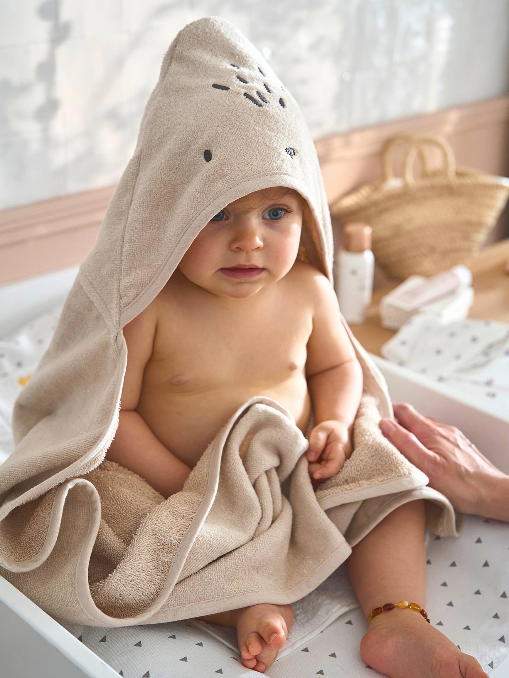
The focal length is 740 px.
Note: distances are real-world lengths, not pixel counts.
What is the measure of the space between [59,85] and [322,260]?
0.61m

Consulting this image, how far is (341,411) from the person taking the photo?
3.13 ft

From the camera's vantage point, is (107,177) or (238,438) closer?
(238,438)

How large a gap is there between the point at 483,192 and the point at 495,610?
120 centimetres

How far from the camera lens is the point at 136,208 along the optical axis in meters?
0.81

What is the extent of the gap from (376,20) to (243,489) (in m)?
1.36

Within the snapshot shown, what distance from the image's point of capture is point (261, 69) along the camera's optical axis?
85 centimetres

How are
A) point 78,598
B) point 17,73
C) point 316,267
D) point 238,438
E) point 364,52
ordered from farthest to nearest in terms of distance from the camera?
1. point 364,52
2. point 17,73
3. point 316,267
4. point 238,438
5. point 78,598

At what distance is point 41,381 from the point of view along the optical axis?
0.89m

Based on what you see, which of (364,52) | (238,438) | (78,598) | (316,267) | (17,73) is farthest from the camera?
(364,52)

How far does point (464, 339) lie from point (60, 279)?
2.53 ft

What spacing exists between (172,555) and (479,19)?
1.84 metres

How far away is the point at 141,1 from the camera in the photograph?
1.35 metres

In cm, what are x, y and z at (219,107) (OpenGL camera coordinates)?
(-4, 24, -79)

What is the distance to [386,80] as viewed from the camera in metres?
1.86

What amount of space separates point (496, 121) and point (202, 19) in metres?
1.59

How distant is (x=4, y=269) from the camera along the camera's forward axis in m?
1.33

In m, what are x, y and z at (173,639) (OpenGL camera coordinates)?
(-0.08, -0.30, -0.74)

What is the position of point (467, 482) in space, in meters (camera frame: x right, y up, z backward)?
(0.27, -0.18, -0.93)

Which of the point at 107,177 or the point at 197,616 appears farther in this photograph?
the point at 107,177

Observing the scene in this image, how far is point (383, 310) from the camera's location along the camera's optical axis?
1.64 metres

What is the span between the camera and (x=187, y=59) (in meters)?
0.83

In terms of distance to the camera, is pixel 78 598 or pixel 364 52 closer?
pixel 78 598
